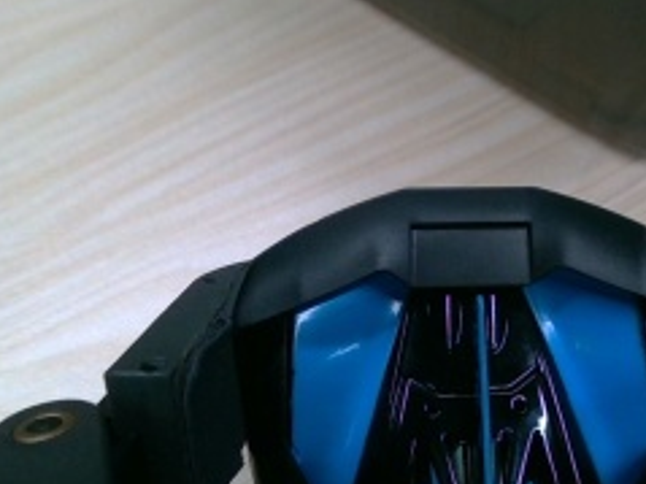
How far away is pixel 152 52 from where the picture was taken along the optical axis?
0.714ft

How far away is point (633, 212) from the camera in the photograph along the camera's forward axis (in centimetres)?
17.1

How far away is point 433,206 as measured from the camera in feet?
0.25

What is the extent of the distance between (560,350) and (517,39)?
142 millimetres

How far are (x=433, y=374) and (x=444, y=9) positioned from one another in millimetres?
161

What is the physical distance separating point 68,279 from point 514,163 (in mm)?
137

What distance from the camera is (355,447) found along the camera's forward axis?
7.3 centimetres

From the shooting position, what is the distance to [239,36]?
219mm

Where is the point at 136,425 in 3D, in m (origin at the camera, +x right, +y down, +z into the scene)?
(-0.020, 0.021, 0.068)

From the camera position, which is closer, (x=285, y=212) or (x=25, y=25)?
(x=285, y=212)

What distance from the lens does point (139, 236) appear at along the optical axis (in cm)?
18.1

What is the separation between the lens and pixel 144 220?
7.24 inches

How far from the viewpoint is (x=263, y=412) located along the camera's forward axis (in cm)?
7.8

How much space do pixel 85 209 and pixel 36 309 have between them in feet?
0.11

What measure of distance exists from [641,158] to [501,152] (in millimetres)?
47

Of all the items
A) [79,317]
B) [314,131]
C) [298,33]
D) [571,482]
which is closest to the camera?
[571,482]

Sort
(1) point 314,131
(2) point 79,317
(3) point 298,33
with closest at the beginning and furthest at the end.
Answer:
1. (2) point 79,317
2. (1) point 314,131
3. (3) point 298,33

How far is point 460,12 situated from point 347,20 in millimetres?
44

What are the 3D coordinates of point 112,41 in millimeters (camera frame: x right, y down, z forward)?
(-72, -69, 221)

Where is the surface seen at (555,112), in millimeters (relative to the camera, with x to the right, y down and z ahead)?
(79, -44, 192)

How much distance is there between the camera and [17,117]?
0.21 meters
